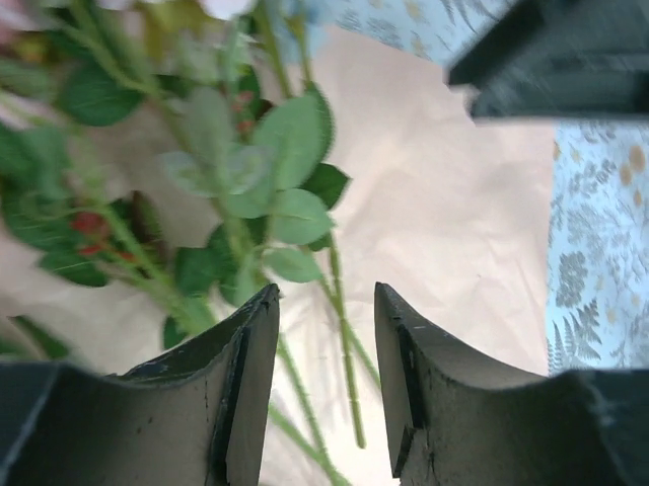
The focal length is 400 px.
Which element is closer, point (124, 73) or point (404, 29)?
point (124, 73)

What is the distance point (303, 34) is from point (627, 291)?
0.483 m

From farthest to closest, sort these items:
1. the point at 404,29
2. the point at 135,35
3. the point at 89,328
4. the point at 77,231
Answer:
the point at 404,29 → the point at 89,328 → the point at 77,231 → the point at 135,35

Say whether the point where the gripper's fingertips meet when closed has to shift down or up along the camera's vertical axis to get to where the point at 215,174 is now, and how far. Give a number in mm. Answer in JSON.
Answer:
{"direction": "up", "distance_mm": 52}

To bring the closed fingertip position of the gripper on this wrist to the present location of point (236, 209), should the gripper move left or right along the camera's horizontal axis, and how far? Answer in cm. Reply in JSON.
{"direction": "left", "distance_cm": 4.5}

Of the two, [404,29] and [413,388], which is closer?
[413,388]

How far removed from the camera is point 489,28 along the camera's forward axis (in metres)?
0.217

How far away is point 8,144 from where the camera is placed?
0.580ft

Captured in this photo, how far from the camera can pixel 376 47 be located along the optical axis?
337 millimetres

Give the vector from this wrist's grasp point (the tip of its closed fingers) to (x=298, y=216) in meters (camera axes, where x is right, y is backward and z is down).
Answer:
(-0.016, -0.074, -0.035)

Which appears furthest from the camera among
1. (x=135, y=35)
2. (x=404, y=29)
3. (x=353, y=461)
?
(x=404, y=29)

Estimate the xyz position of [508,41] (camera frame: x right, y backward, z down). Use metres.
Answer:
(0.097, -0.213, -0.110)

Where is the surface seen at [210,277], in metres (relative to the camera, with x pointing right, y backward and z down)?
(-0.073, -0.241, 0.020)

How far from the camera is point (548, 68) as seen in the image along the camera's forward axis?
16.5 centimetres

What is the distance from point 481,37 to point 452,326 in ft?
0.761

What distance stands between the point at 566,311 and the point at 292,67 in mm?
376

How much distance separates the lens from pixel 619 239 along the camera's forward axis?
0.486 metres

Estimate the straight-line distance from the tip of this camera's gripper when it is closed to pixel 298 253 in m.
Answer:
0.080

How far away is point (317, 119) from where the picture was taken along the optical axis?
8.55 inches

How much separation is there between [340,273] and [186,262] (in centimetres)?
11.8

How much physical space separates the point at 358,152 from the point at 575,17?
18.2cm

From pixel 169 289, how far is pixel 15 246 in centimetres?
8.4

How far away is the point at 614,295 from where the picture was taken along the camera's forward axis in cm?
47.3

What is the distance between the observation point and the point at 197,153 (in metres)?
0.181

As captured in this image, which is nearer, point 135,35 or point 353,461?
point 135,35

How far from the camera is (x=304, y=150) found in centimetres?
21.7

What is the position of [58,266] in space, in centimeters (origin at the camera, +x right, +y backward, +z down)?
(-13.7, -19.8, 1.1)
